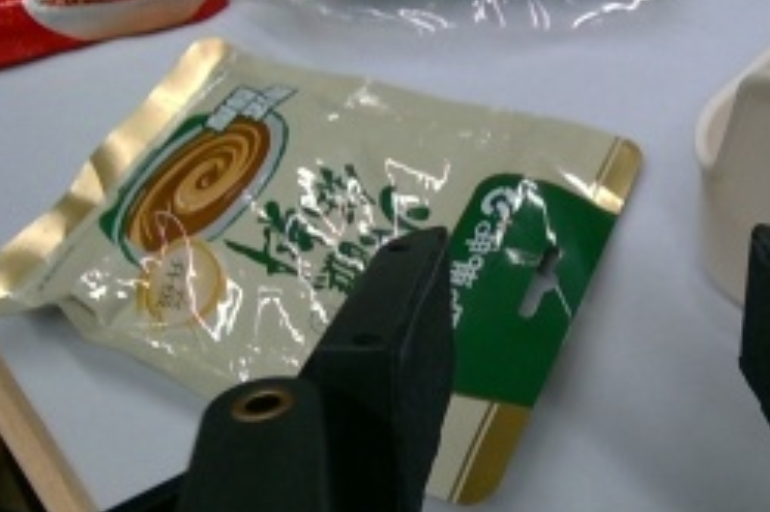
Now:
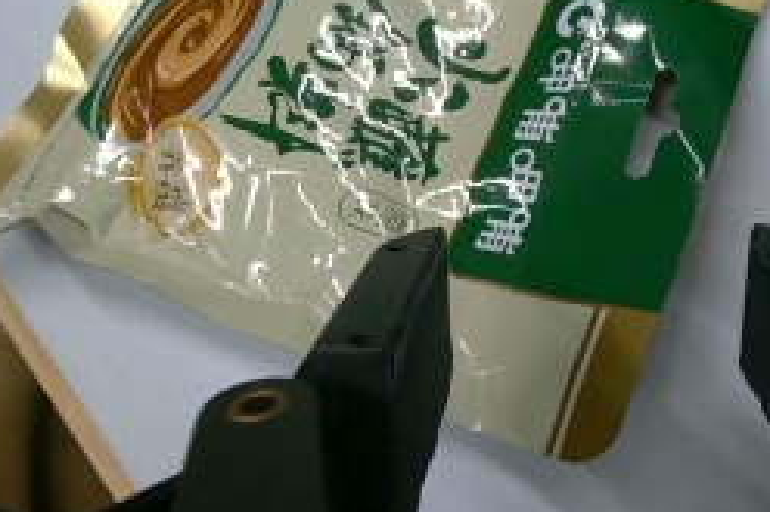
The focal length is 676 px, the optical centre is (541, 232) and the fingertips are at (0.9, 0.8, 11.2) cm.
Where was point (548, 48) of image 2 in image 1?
[473, 219]
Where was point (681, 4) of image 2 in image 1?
[568, 202]
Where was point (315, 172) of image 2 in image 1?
[293, 291]
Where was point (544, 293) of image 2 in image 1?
[458, 391]
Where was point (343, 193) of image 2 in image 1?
[313, 309]
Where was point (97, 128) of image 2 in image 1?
[119, 239]
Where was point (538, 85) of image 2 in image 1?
[465, 245]
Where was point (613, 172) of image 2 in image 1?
[510, 312]
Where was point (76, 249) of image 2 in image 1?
[87, 331]
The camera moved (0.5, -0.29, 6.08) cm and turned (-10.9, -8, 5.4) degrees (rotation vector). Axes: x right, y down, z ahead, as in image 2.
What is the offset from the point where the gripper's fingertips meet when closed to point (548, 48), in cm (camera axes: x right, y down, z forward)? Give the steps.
Same point in image 1: (473, 219)
Lens distortion: small
Corrected for the turn = (473, 219) rotated by (10.9, 8, -5.4) degrees = (560, 91)
Disparity in y = 91 - 48 = 43 px
Pixels from centre = 91 - 232 = -141 px
Depth = (focal length × move down - pixels from centre × move ahead) / disparity = (676 × (-0.29) - (-141) × 6.08) / 43 = (-196.04 - (-857.28)) / 43 = 661.24 / 43 = 15.4 cm
Right of the camera = (x - centre x) × depth / focal length = (548 - 541) × 15.4 / 676 = 0.2 cm
Down from the camera = (y - centre y) × depth / focal length = (48 - 232) × 15.4 / 676 = -4.2 cm
Offset = (right, down, depth) - fingertips = (0.2, -4.2, 15.4) - (0.9, 0.8, 11.2) = (-0.7, -5.0, 4.2) cm
Between the fingers? no
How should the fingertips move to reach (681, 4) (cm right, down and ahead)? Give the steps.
Same point in image 1: (568, 202)
Lens distortion: small
Corrected for the turn = (568, 202) rotated by (10.9, 8, -5.4) degrees = (657, 62)
Disparity in y = 62 - 4 = 58 px
Pixels from centre = 62 - 232 = -170 px
Depth = (focal length × move down - pixels from centre × move ahead) / disparity = (676 × (-0.29) - (-170) × 6.08) / 58 = (-196.04 - (-1033.6)) / 58 = 837.56 / 58 = 14.4 cm
Right of the camera = (x - centre x) × depth / focal length = (681 - 541) × 14.4 / 676 = 3.0 cm
Down from the camera = (y - centre y) × depth / focal length = (4 - 232) × 14.4 / 676 = -4.9 cm
Offset = (right, down, depth) - fingertips = (3.0, -4.9, 14.4) - (0.9, 0.8, 11.2) = (2.1, -5.7, 3.2) cm
Between the fingers? no
